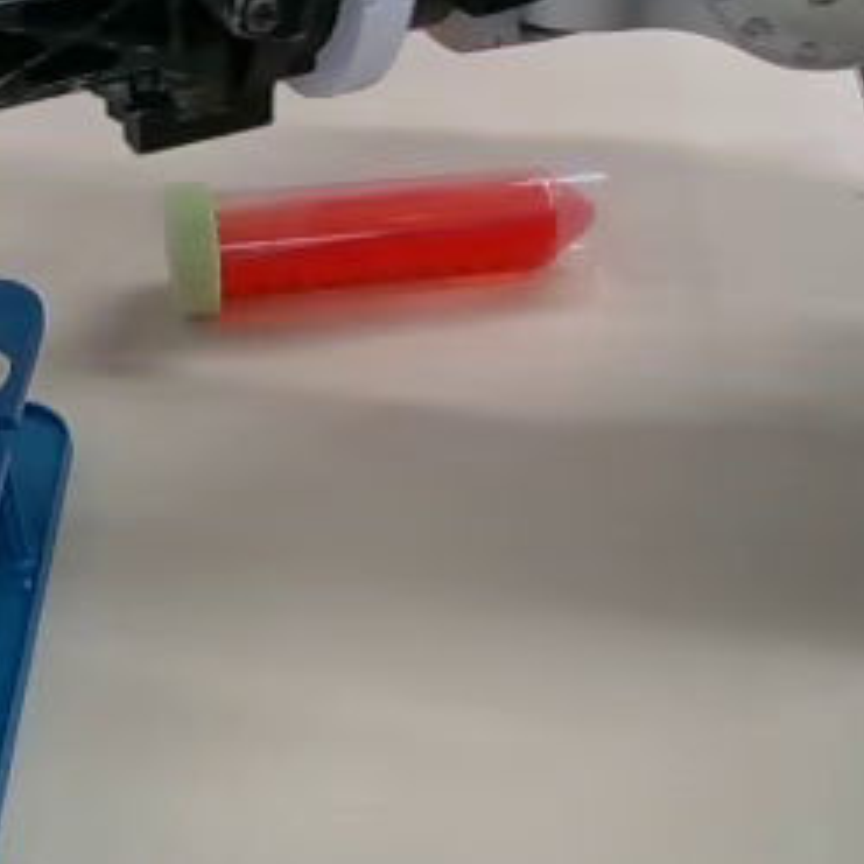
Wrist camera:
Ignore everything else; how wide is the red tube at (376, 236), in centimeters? 2.6 centimeters
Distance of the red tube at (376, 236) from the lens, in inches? 13.6 inches
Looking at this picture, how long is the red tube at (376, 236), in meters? 0.096 meters
